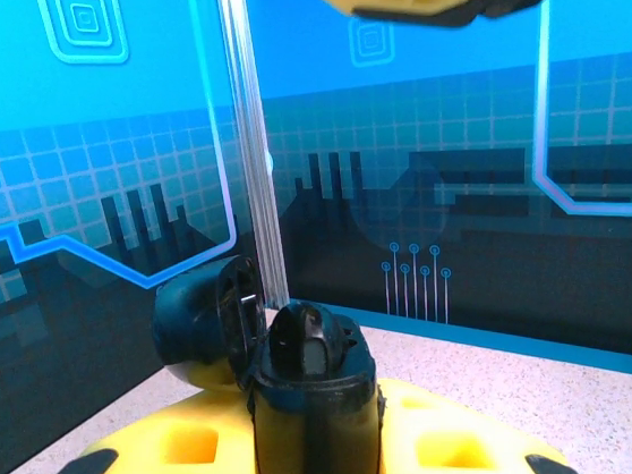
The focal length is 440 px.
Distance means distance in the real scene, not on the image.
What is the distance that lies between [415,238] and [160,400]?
1.573 ft

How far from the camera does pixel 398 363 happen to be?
26.25 inches

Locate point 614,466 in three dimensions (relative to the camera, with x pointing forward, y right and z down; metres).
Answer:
(0.446, 0.306, 0.235)

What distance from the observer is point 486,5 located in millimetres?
134

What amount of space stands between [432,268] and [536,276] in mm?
163

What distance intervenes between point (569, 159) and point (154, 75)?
623 millimetres

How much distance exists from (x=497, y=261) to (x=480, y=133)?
20.1cm

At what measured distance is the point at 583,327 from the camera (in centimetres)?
65.4

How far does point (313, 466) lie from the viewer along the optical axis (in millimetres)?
65

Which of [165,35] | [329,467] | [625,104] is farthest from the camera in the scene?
[165,35]

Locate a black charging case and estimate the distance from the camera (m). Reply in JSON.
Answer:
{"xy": [312, 425], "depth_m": 0.063}

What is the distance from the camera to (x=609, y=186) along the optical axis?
1.918 ft

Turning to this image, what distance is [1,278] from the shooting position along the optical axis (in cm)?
52.5

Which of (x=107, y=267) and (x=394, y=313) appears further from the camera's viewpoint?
(x=394, y=313)

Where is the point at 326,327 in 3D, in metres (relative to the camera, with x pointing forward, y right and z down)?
(0.072, 0.002, 0.015)

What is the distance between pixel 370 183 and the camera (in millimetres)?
772

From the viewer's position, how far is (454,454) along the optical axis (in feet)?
0.22

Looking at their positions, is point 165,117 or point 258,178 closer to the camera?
point 165,117
